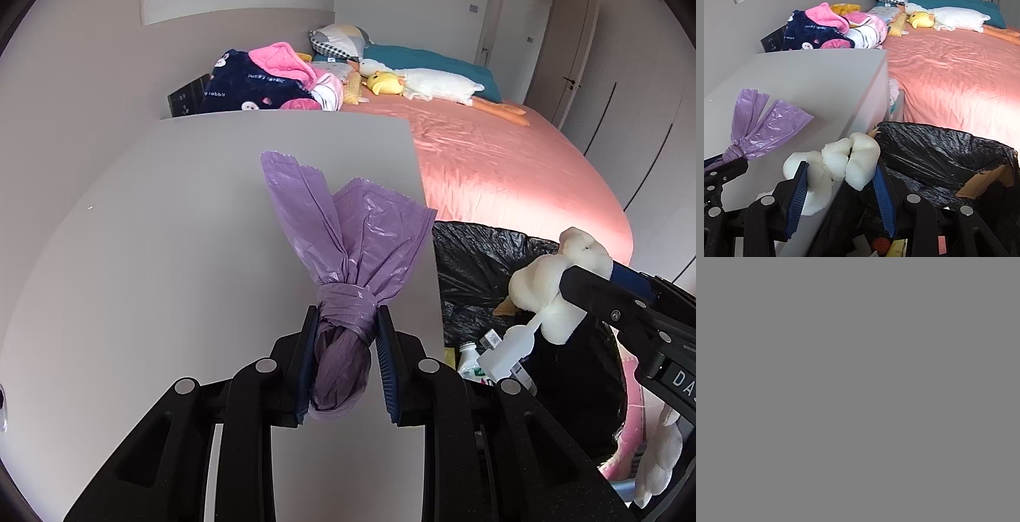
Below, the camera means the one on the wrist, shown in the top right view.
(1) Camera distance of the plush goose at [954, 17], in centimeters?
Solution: 115.0 centimeters.
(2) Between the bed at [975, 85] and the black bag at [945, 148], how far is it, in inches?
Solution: About 22.8 inches, straight-line.
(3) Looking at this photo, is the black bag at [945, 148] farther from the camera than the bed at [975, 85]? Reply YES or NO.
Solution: NO
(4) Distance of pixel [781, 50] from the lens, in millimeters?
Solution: 674 millimeters from the camera.
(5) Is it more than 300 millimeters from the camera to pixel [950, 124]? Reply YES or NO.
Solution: YES
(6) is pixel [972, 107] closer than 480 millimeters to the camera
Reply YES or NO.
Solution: NO
